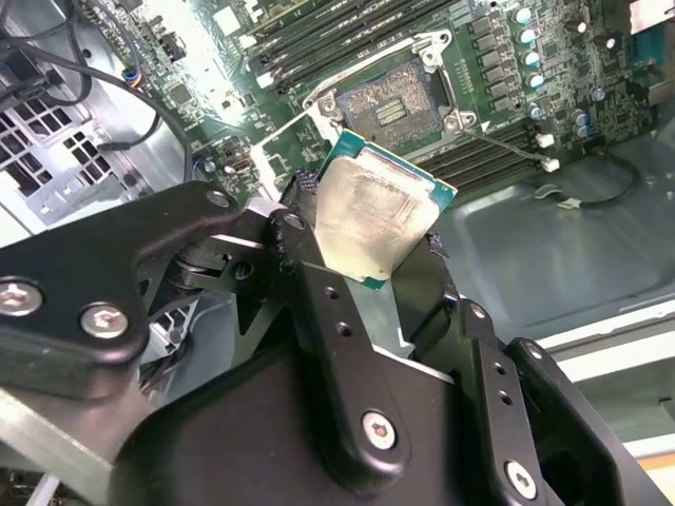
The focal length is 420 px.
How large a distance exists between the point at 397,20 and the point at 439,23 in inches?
1.01

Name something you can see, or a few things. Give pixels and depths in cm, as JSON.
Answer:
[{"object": "cpu cover", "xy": [328, 108], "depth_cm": 27.5}]

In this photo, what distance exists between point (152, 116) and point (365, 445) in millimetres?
304

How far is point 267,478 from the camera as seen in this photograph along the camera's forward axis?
0.06 m

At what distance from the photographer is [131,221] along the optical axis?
82 mm

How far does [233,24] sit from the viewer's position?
0.832 ft

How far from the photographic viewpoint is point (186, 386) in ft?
1.01

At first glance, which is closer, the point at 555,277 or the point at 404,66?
the point at 555,277

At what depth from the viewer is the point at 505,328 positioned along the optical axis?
223 millimetres

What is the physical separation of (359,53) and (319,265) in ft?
0.68

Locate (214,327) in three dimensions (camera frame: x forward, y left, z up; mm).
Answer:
(355, 102, -65)

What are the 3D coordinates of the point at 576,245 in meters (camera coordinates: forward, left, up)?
(0.248, -0.144, 0.004)

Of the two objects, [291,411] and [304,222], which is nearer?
[291,411]

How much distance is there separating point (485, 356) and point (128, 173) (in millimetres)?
313

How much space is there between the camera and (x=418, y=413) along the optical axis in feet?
0.26

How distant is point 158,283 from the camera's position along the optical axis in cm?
9.0

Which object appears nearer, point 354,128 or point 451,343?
point 451,343

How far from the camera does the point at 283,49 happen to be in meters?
0.26
